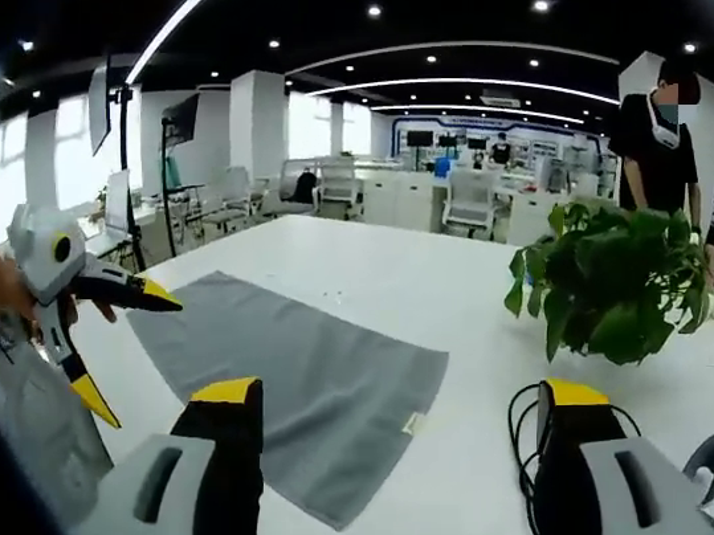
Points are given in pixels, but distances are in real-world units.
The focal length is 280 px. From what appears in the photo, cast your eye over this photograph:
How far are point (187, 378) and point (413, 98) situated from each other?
6718 mm

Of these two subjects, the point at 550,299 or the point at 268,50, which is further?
the point at 268,50

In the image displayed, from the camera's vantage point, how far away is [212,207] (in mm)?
3324

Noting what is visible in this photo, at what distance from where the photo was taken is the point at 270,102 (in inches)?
161.46

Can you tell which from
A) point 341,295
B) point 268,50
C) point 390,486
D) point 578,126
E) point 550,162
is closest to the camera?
point 390,486

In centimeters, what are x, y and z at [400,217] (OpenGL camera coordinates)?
(45.7, 52.5, -289.4)

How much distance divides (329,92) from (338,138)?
45.67 inches

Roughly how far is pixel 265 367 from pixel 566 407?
17.93 inches

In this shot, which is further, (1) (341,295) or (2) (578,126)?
(2) (578,126)

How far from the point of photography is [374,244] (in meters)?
0.987

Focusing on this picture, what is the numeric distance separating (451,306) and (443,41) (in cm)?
417.9

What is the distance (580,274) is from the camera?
0.287 m

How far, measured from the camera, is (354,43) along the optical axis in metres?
3.305

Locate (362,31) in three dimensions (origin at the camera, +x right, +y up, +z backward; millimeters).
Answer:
(-56, 3359, -2942)

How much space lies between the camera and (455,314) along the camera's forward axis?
0.568 metres

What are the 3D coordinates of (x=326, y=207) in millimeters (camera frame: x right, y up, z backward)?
(-363, 701, -3215)

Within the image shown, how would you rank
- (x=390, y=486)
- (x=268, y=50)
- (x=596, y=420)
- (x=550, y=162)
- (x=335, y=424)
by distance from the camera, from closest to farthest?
(x=596, y=420)
(x=390, y=486)
(x=335, y=424)
(x=550, y=162)
(x=268, y=50)

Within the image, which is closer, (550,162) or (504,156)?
(550,162)

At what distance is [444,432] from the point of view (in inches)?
12.23

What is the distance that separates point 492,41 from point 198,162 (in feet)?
16.668

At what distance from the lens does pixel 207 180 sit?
14.445 feet

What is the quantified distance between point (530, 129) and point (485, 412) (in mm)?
6714

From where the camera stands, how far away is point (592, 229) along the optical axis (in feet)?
0.988
